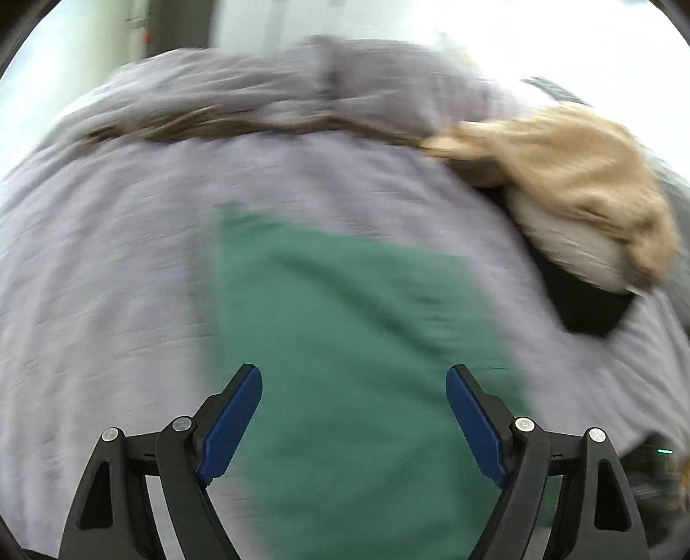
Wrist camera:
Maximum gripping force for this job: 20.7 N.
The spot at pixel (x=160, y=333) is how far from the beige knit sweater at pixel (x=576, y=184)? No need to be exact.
0.54 m.
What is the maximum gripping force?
20.7 N
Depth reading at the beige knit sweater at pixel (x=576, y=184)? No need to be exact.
0.28 m.
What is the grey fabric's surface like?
Wrinkled and rumpled
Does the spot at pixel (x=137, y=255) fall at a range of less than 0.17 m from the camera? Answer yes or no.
No.
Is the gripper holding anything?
No, the gripper is open and holding nothing.
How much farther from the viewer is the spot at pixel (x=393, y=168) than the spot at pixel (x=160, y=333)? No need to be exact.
0.23 m.
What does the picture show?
A blurry view of a green cloth lying on rumpled grey fabric, with a fuzzy beige item to the right and two gripper fingers in front.
